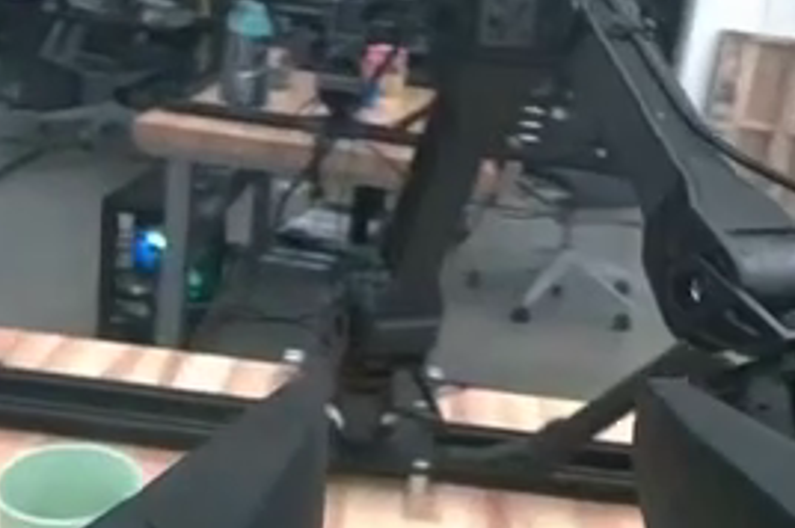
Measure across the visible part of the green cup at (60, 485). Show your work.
Physical size: about 8.1 cm
Edges: (0, 524), (115, 450)
Size in pixels = sqrt((115 - 0)^2 + (524 - 450)^2) = 137 px
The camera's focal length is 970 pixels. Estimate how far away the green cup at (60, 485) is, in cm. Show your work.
Distance from the camera = focal length * physical size / size in pixels = 970 * 8.1 / 137 = 57.4 cm
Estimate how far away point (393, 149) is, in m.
1.938
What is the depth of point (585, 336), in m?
3.313
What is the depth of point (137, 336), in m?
2.566
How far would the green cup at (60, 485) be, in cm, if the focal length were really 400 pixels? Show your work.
Distance from the camera = focal length * physical size / size in pixels = 400 * 8.1 / 137 = 23.6 cm
